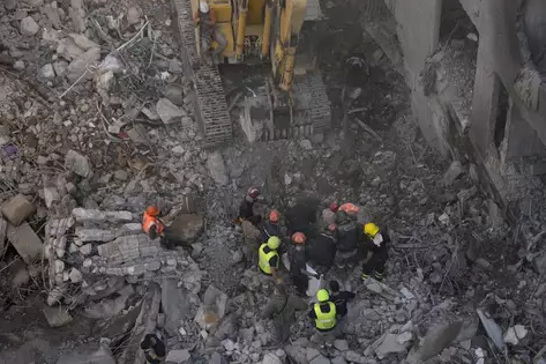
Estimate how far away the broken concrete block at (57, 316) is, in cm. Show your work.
Edge pixels: (44, 316), (72, 316)
Actual size ≈ 37.5 cm
Apparent size = 72 − 44 = 28 px
Focal length ≈ 1020 px
Distance from the camera = focal length × actual size ÷ apparent size = 1020 × 37.5 ÷ 28 = 1366.1 cm
